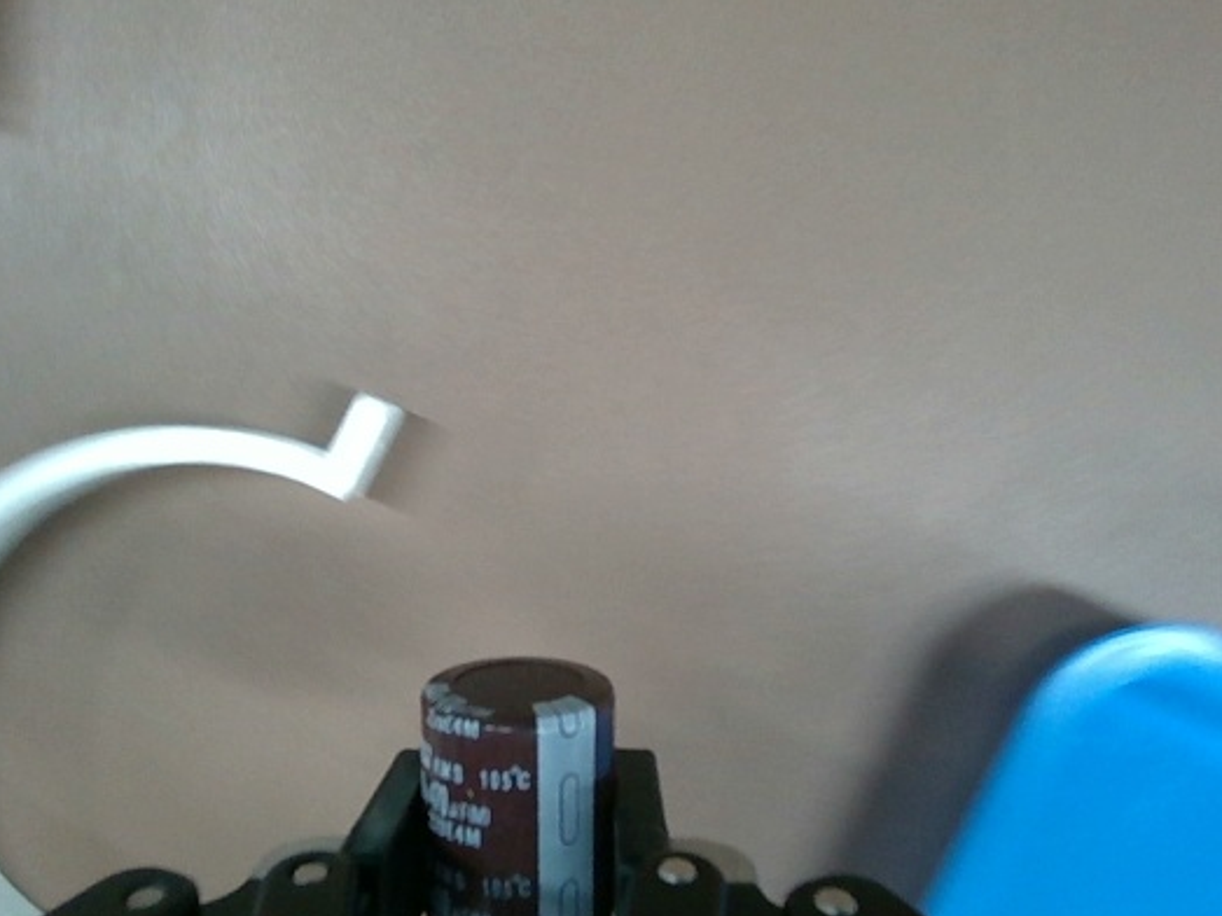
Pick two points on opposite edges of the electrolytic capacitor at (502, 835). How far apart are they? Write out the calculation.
Actual span ≈ 2.6 cm
Endpoints: (431, 835), (608, 835)
Span in the image = 608 - 431 = 177 px
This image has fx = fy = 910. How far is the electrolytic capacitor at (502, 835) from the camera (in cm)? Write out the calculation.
Depth = focal length · actual span / span in the image = 910 · 2.6 / 177 = 13.4 cm
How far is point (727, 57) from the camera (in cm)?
23.2
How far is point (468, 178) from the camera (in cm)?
23.2
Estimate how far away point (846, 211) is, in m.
0.24
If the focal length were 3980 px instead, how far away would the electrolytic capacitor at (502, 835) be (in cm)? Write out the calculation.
Depth = focal length · actual span / span in the image = 3980 · 2.6 / 177 = 58.5 cm
